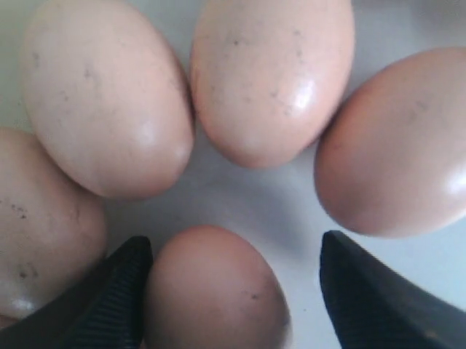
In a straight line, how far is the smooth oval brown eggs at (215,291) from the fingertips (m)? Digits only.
0.035

